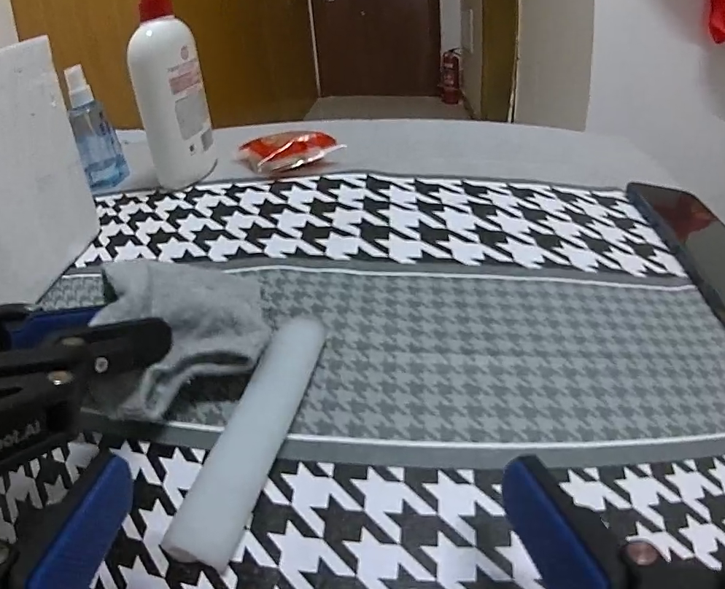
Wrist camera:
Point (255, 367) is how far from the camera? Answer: 17.7 cm from the camera.
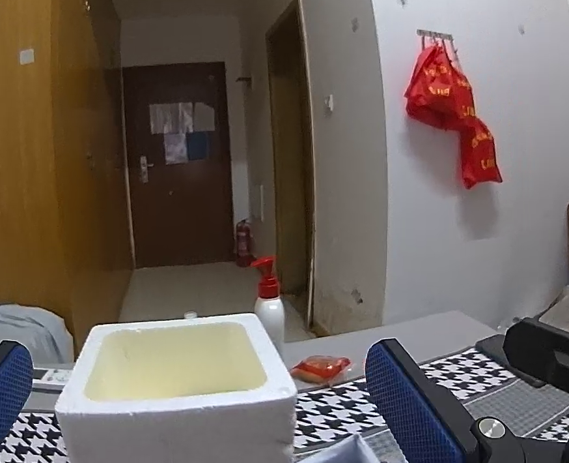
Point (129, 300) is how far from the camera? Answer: 293.2 cm from the camera.
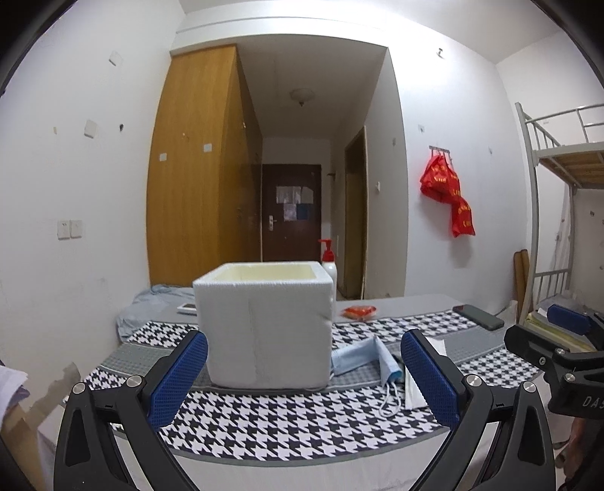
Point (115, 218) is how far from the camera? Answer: 103.0 cm from the camera.
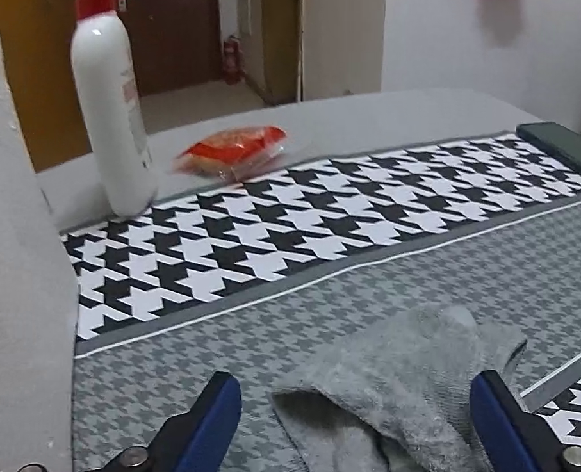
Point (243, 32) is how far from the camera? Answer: 308.8 cm from the camera.
